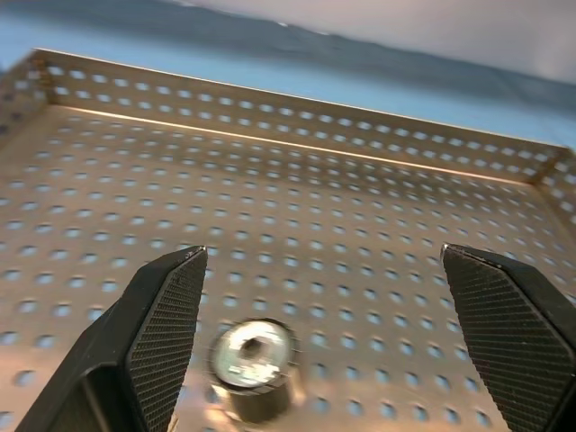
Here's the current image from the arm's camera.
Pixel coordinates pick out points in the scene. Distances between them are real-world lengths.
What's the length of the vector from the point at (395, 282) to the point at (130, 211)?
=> About 6.5 in apart.
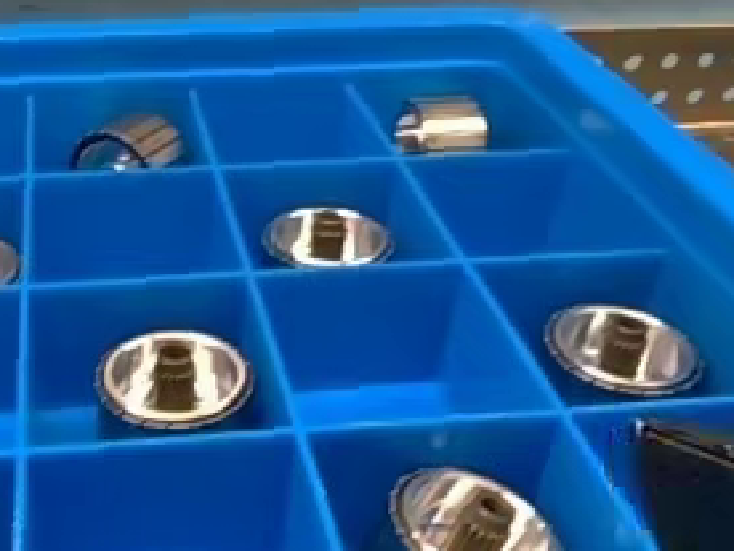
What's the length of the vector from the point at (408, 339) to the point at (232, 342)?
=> About 1.7 in apart.
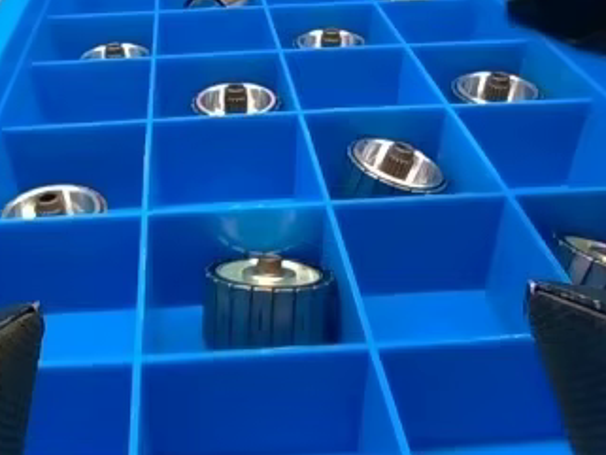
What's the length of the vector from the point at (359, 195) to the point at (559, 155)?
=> About 3.2 in apart.
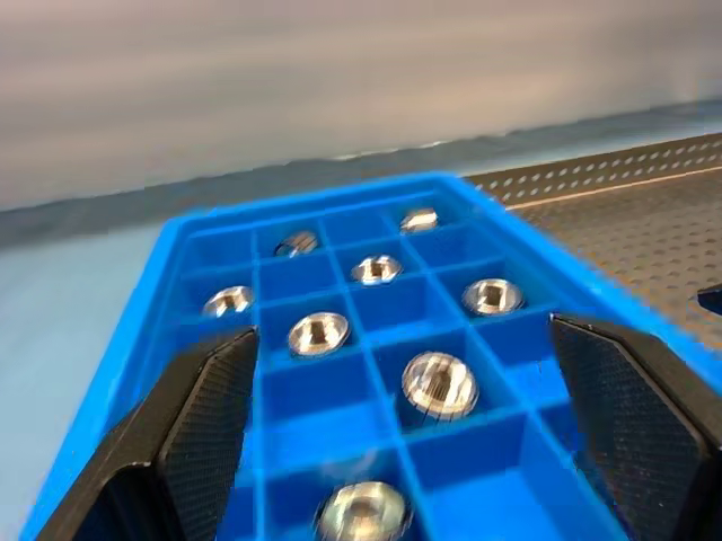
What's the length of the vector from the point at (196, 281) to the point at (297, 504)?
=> About 6.5 in apart.
